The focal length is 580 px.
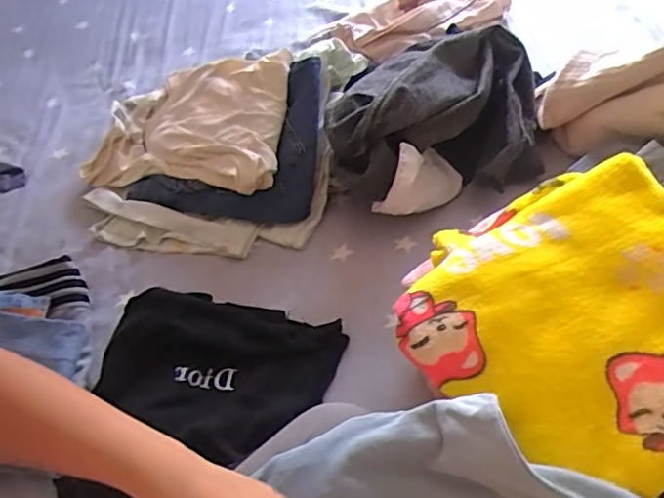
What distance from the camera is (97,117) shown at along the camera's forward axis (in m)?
1.06

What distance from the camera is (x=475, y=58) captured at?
34.01 inches

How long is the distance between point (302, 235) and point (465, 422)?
1.443ft

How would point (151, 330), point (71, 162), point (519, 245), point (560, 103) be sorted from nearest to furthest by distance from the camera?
point (519, 245) → point (151, 330) → point (560, 103) → point (71, 162)

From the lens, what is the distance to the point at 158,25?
4.023 ft

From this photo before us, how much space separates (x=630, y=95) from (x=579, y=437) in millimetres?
528

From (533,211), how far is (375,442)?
0.956ft

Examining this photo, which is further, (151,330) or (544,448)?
(151,330)

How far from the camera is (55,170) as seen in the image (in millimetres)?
985

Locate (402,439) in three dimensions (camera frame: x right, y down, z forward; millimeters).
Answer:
(58, 156, 476)

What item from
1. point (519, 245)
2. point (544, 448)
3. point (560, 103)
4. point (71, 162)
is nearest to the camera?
point (544, 448)

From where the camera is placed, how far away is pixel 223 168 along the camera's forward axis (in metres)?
0.82

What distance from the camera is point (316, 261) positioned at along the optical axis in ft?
2.69

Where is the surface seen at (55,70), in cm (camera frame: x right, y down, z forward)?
(-55.2, -35.5, 116.0)

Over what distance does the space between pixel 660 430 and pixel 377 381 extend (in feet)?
1.08

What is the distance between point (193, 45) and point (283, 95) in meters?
0.46

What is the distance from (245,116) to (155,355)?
0.36 metres

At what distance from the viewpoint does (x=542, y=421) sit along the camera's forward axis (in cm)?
48.7

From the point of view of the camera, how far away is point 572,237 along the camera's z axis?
1.841 feet

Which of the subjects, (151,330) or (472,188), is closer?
(151,330)

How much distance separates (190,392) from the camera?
0.69 meters

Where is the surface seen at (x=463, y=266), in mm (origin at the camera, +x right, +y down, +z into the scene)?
(130, 17, 577)

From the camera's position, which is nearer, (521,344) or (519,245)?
(521,344)
